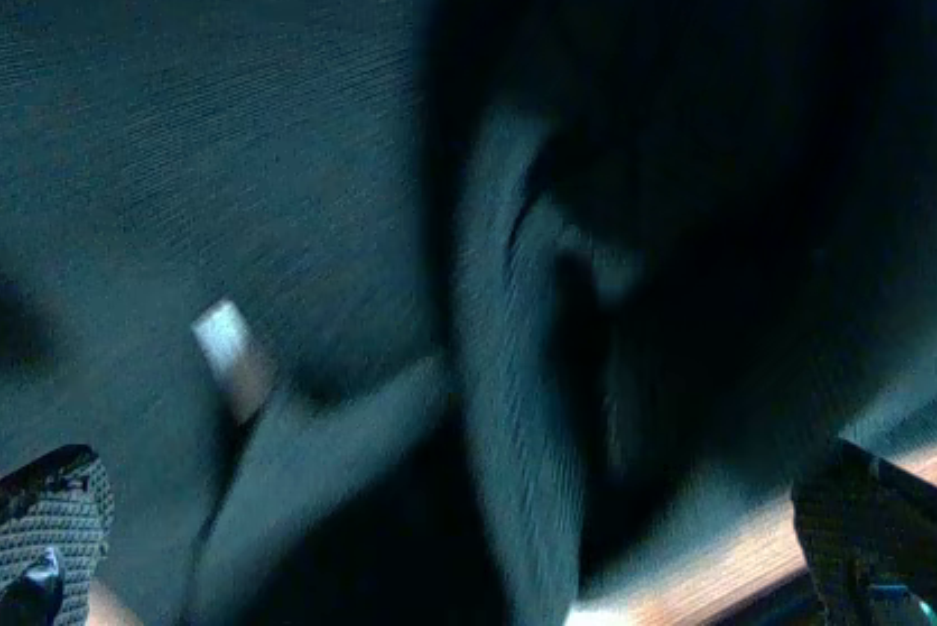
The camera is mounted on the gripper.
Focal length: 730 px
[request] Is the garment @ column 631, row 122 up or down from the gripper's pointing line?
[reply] Up.
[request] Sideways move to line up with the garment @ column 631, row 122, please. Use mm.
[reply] Right 29 mm.
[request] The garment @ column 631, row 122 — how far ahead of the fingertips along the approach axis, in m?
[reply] About 0.039 m.
